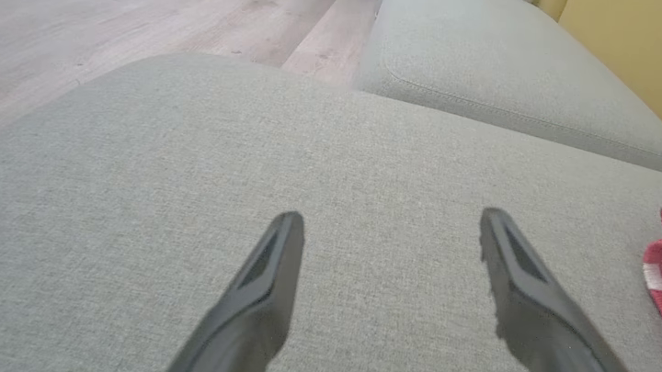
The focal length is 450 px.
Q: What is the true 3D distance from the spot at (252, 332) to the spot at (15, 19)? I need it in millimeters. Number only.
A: 1614
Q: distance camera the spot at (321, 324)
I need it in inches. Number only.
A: 8.9
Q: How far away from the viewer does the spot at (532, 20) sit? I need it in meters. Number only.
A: 1.154
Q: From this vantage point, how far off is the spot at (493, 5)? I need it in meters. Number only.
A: 1.168
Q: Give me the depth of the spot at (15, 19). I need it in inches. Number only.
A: 52.9
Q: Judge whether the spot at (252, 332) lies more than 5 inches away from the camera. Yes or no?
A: no
